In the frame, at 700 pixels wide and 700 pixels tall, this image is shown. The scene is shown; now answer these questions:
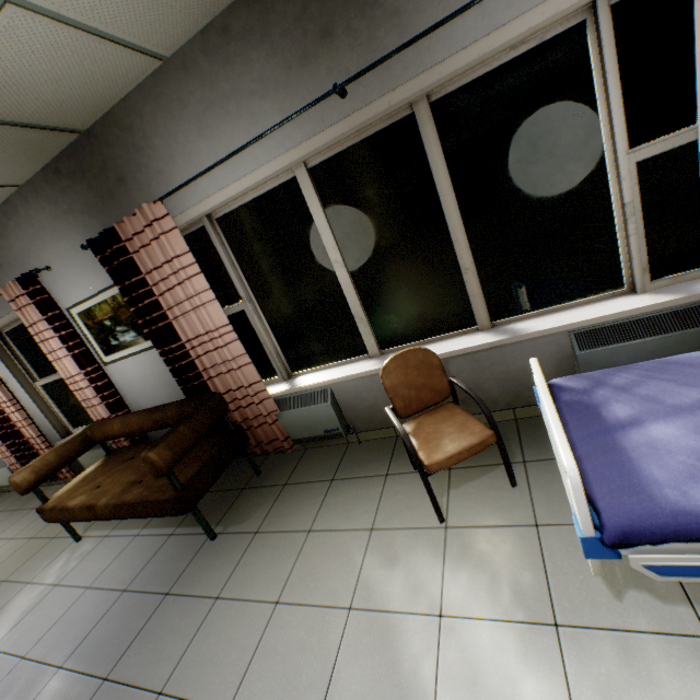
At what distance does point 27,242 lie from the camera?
3.53 meters

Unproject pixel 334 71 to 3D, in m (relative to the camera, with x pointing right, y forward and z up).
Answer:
(-0.10, 2.15, 1.71)

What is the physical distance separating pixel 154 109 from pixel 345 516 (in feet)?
10.8

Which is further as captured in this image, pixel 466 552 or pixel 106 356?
pixel 106 356

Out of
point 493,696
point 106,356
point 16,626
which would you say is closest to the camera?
point 493,696

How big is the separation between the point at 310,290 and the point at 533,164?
1.83m

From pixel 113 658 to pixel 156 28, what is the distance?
3.88 m

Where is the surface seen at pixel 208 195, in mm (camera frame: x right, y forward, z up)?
(-1111, 2744, 1213)

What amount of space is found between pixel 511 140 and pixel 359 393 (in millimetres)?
2146

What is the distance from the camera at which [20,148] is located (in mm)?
2656

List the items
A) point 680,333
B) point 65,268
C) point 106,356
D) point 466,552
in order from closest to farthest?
point 466,552 < point 680,333 < point 65,268 < point 106,356

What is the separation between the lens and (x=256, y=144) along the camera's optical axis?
247 cm

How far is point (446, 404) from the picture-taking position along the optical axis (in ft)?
8.24

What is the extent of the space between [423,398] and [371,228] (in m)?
1.33

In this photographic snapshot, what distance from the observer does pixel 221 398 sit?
3.23m

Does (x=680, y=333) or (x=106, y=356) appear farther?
(x=106, y=356)

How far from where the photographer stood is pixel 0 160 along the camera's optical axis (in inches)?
106

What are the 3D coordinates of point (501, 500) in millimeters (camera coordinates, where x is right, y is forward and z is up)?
(932, 2154, -926)

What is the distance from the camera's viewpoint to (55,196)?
125 inches

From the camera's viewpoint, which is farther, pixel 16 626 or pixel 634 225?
pixel 16 626

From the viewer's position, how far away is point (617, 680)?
1279 mm

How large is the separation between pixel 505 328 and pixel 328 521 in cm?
192

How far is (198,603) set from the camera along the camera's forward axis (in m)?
2.35
